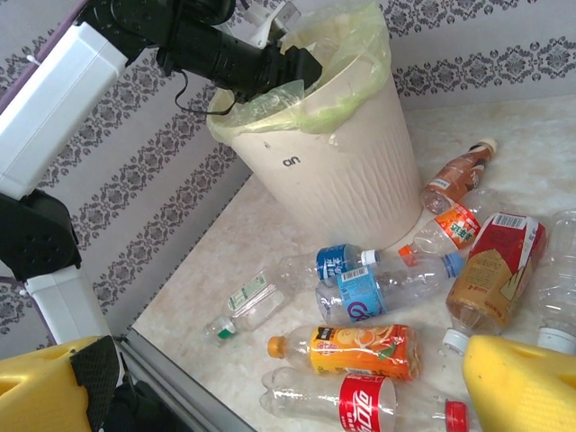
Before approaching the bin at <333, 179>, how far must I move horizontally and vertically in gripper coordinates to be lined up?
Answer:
6.0 cm right, 8.2 cm down.
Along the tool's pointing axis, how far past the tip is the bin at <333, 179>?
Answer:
37.1 cm.
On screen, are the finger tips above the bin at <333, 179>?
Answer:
No.
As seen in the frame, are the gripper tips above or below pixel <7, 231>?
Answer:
Below.
